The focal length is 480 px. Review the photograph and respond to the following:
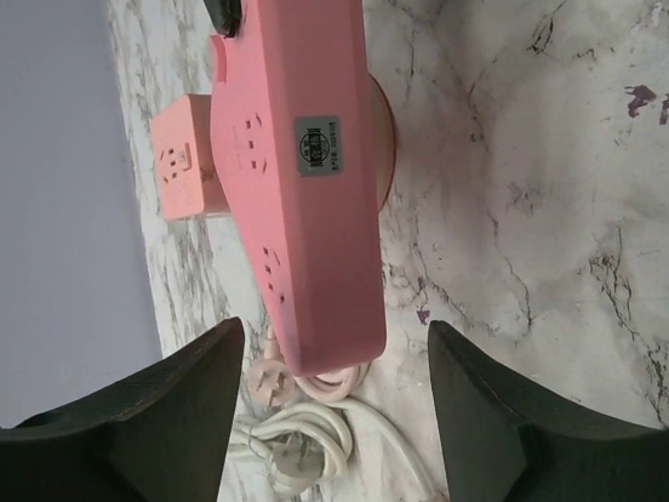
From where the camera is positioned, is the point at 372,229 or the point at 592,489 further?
the point at 372,229

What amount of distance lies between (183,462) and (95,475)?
0.112ft

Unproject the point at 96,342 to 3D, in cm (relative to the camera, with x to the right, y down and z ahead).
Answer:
(-30.6, 11.8, 61.8)

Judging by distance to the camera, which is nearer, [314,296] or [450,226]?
[314,296]

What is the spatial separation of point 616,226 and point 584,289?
0.087 feet

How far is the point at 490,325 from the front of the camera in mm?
213

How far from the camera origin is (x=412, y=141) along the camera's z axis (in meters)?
0.240

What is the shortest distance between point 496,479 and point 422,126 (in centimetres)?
18.6

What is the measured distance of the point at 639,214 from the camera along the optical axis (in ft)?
0.521

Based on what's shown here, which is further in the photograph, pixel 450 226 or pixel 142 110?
pixel 142 110

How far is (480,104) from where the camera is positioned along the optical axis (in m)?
0.206

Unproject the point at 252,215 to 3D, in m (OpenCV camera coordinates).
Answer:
(-0.028, -0.012, 0.168)

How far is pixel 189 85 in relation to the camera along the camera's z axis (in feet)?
1.504

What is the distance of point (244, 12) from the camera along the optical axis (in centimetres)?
13.5

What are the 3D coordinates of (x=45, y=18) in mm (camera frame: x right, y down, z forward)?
(-369, -296, 632)

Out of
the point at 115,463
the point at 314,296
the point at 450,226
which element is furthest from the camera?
the point at 450,226

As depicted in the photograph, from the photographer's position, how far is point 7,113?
59.5 cm

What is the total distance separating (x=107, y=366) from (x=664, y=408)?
62.7 cm

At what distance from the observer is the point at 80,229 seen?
62.5cm

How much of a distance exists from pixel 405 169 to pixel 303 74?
12.8 centimetres

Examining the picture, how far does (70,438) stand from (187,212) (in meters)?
0.202

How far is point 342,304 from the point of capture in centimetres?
13.5

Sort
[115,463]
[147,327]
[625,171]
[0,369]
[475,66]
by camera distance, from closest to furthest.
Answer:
[115,463] → [625,171] → [475,66] → [0,369] → [147,327]
